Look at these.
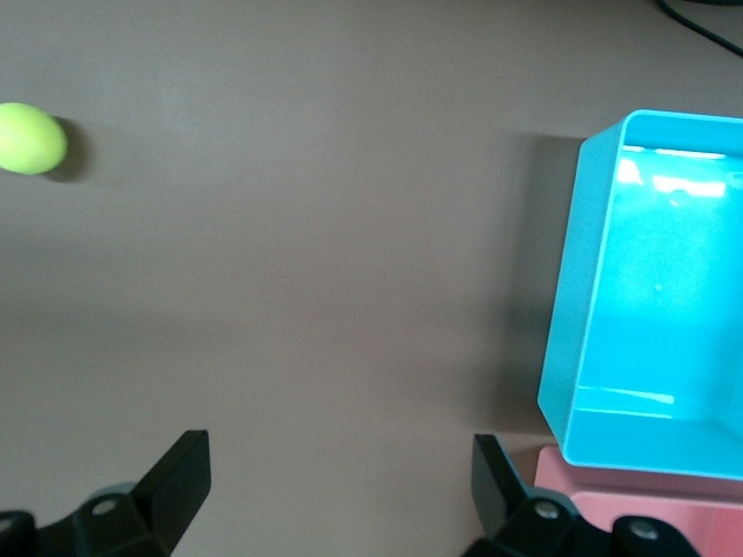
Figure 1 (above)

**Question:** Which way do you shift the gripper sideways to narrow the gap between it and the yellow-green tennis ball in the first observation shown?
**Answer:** Left

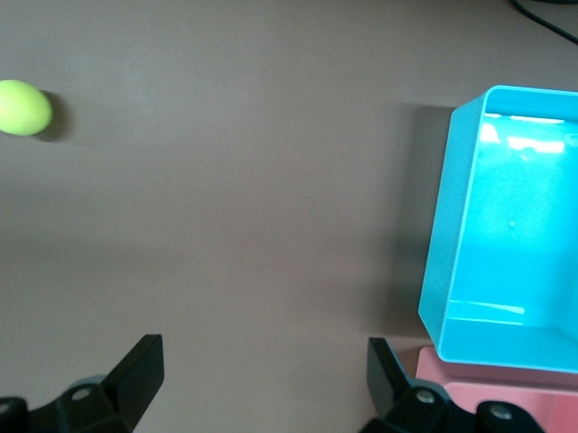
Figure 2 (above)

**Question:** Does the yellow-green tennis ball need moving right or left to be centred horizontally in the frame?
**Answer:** Right

